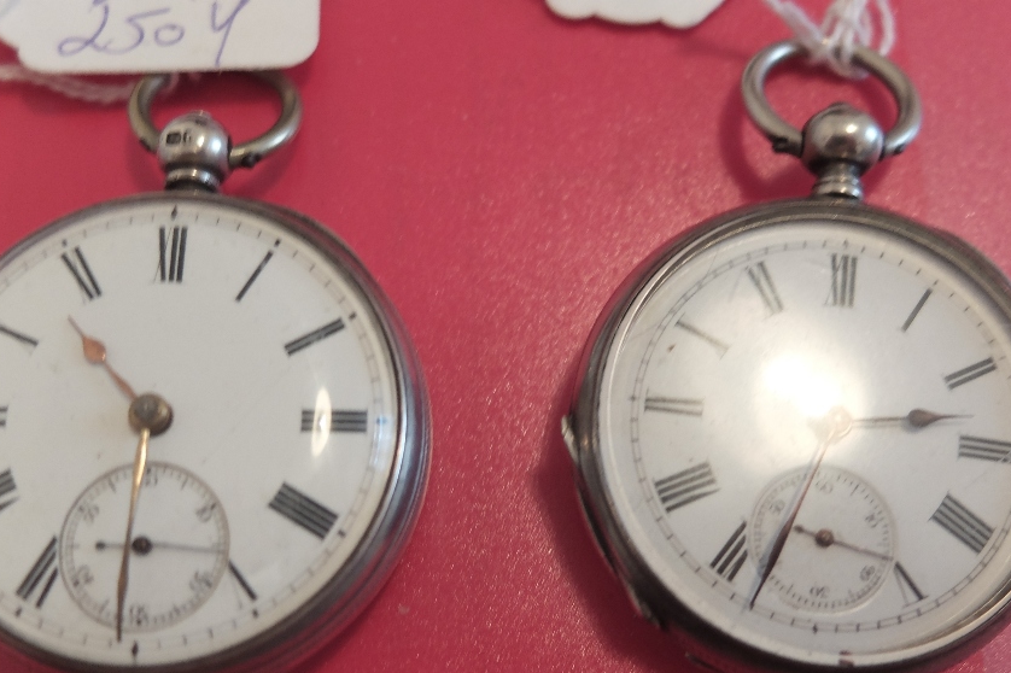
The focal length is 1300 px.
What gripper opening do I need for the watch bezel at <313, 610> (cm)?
Around 4.9 centimeters
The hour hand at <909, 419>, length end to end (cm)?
Around 1.2 centimeters
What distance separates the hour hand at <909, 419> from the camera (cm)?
Around 12.8 centimeters
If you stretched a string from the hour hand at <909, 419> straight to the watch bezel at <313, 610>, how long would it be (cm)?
Around 6.1 centimeters
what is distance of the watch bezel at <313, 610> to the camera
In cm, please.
Around 12.3 centimeters
